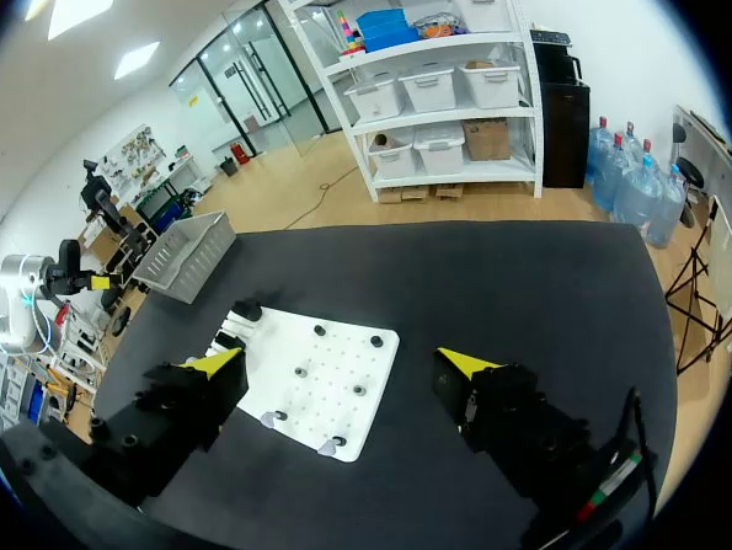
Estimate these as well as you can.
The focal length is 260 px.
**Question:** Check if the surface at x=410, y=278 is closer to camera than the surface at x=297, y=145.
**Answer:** yes

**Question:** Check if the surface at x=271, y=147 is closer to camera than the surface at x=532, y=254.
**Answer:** no

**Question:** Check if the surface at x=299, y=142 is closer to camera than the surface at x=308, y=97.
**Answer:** no

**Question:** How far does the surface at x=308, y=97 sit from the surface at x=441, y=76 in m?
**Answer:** 2.68

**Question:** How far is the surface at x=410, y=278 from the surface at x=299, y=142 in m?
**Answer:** 3.80

